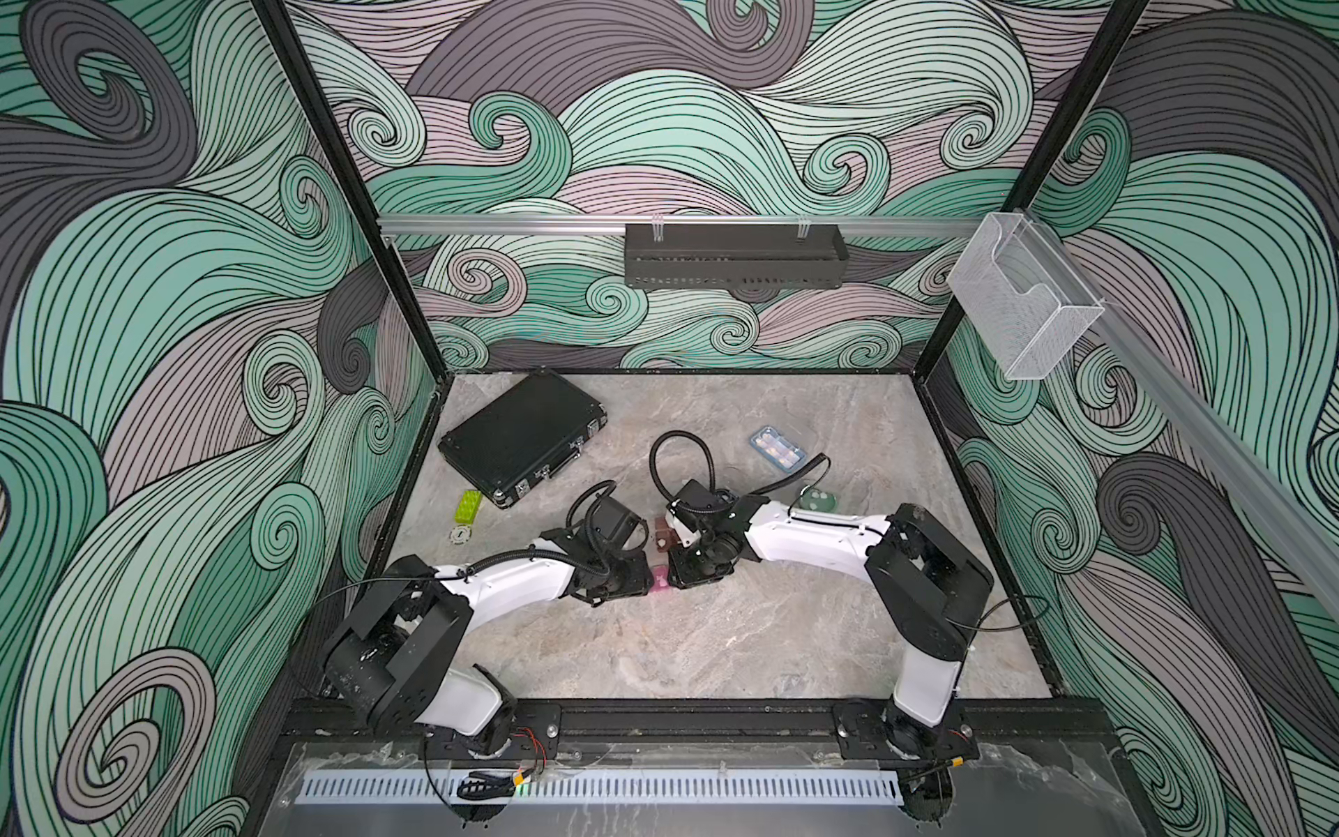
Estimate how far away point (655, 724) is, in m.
0.77
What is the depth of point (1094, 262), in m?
0.79
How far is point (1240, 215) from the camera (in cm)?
59.4
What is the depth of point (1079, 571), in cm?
82.2
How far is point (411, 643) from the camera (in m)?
0.44
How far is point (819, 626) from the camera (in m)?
0.85
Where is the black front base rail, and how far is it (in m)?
(1005, 728), 0.764 m
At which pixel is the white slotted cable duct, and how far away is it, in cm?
(420, 788), 70.7 cm
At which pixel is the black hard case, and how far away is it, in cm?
(508, 446), 104.8 cm
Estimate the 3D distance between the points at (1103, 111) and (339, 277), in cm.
127.3
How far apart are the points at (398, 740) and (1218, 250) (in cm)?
126.3
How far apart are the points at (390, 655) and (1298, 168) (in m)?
1.04
